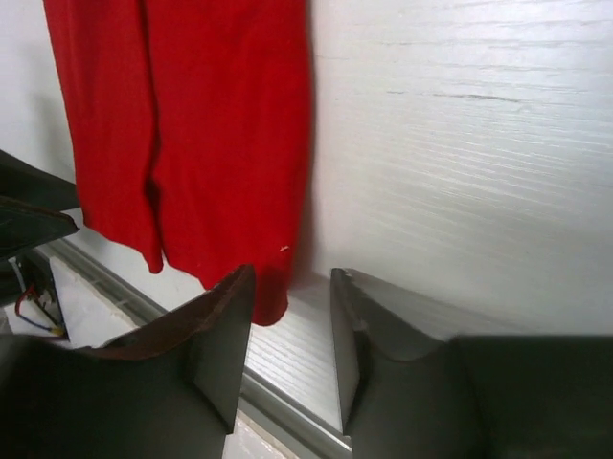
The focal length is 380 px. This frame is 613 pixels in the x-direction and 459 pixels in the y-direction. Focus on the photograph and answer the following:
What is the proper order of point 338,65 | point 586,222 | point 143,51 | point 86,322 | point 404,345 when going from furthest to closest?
point 86,322 > point 143,51 > point 338,65 > point 586,222 > point 404,345

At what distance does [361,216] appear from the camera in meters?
0.137

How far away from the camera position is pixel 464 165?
0.358 feet

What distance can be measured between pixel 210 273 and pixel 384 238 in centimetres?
11.0

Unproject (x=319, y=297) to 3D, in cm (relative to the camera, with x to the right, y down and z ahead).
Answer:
(0.5, 2.7, 16.3)

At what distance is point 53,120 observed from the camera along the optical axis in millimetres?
296

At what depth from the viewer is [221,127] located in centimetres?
16.6

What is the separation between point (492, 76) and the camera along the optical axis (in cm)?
9.8

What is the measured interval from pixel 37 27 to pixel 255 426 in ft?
1.023

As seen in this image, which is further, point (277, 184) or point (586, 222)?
point (277, 184)

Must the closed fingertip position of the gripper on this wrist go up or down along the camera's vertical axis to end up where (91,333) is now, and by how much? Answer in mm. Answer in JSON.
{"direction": "down", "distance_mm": 84}

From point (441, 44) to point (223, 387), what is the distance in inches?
4.31

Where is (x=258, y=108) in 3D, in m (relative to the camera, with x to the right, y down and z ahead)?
(-0.019, -0.050, 0.148)

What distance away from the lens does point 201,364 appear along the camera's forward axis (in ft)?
0.245

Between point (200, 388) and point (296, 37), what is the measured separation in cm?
11.2

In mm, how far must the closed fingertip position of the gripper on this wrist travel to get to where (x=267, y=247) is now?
23

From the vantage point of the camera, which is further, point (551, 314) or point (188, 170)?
point (188, 170)

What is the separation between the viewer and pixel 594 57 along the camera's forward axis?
0.276 feet

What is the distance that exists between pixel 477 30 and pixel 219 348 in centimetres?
10.5

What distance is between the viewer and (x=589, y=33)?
84mm

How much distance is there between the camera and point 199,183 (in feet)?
0.614

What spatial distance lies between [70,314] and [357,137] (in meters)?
0.415

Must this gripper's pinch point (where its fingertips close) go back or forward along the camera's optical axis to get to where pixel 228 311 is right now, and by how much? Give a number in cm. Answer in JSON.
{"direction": "back", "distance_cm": 4.8}

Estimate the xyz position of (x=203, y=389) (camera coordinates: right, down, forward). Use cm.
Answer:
(-2.1, 3.2, 7.7)

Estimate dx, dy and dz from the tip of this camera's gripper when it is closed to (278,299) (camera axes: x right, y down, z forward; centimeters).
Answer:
(-0.6, 1.2, 1.7)

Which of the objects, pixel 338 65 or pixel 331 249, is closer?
pixel 338 65

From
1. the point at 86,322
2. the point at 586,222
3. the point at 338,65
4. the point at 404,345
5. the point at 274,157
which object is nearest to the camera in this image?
the point at 404,345
